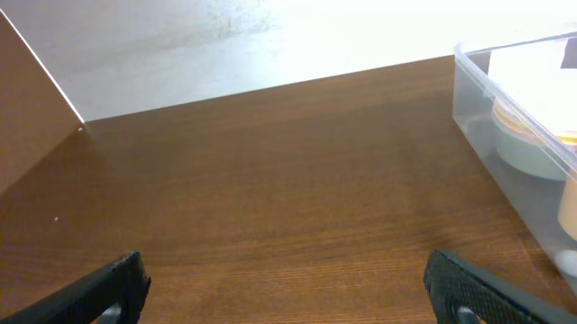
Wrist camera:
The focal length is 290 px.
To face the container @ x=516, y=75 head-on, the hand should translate 28.5 centimetres to the right and 1.1 centimetres up.
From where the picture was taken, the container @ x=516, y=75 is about 36.4 centimetres away.
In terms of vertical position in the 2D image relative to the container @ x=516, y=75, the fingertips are further down.
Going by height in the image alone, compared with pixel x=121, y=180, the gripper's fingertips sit lower.
